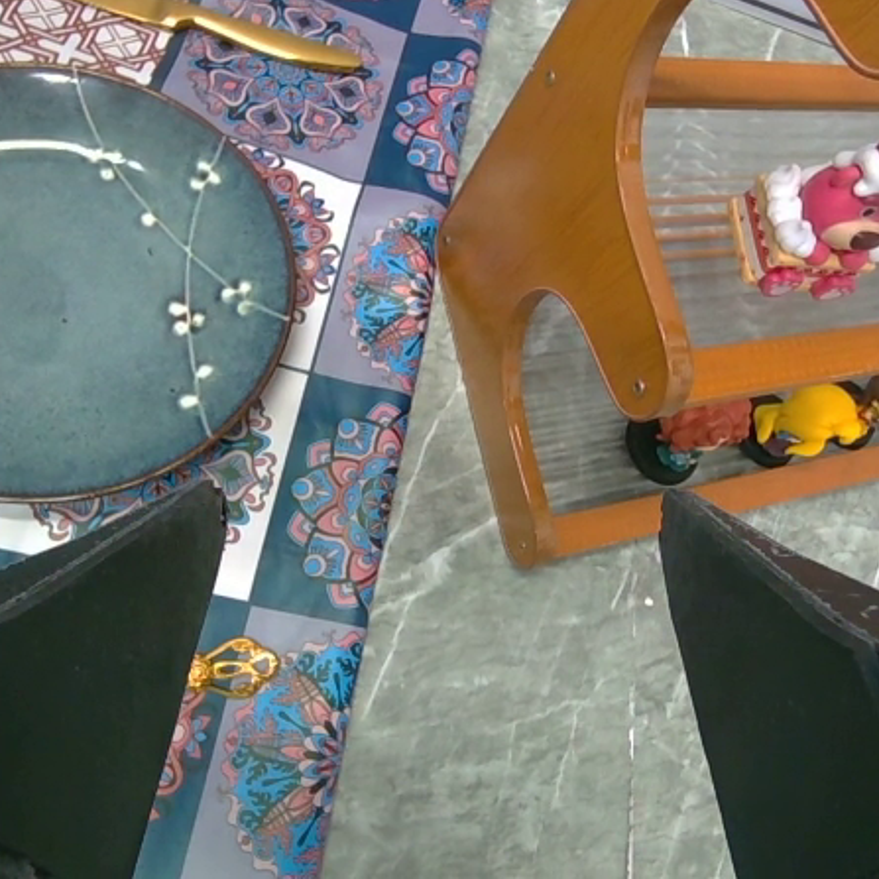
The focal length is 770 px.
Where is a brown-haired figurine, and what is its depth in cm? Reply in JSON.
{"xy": [663, 447], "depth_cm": 40.9}
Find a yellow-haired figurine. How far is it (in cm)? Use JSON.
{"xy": [817, 415], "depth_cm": 40.2}
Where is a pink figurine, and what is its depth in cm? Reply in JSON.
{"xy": [820, 221], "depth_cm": 27.2}
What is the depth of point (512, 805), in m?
0.368
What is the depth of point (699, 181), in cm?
31.2
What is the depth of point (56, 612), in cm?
8.9
